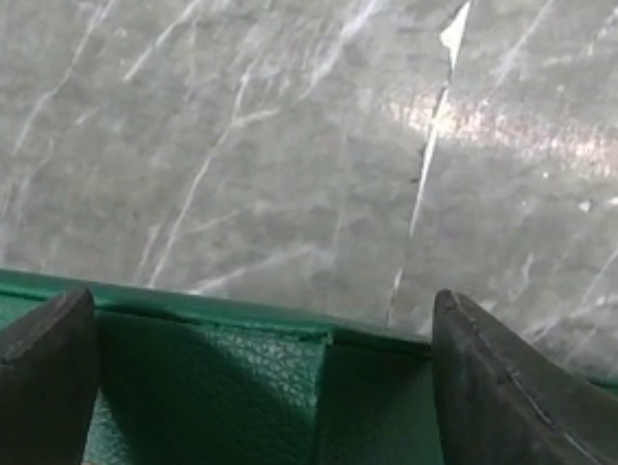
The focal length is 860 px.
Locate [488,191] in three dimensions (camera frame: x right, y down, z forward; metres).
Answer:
(0.072, -0.017, 0.347)

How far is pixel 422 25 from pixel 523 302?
4.90 inches

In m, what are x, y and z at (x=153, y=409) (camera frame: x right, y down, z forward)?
(-0.025, 0.028, 0.138)

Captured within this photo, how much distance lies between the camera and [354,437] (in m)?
0.131

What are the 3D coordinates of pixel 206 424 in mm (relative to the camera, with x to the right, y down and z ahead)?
(-16, 29, 132)

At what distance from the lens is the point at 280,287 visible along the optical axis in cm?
40.5

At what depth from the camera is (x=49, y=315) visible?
0.128m

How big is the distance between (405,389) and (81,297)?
55mm

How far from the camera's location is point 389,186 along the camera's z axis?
37.3 centimetres

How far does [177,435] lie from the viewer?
135 mm

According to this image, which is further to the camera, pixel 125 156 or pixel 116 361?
pixel 125 156

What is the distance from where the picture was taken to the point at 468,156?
1.155 ft

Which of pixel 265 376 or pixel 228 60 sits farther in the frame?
pixel 228 60

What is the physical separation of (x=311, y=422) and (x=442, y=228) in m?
0.243

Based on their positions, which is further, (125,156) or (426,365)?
(125,156)

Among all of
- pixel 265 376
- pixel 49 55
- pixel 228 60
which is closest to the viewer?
pixel 265 376

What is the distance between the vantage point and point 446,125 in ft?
1.174

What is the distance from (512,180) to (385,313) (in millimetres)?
80

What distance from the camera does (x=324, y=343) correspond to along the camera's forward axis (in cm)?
12.4

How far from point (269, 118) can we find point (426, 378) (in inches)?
10.90

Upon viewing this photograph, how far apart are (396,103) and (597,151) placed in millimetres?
90

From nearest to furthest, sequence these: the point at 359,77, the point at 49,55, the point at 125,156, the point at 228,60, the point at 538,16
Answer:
the point at 538,16 < the point at 359,77 < the point at 228,60 < the point at 125,156 < the point at 49,55

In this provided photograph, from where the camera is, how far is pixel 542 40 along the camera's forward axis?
33.5 centimetres
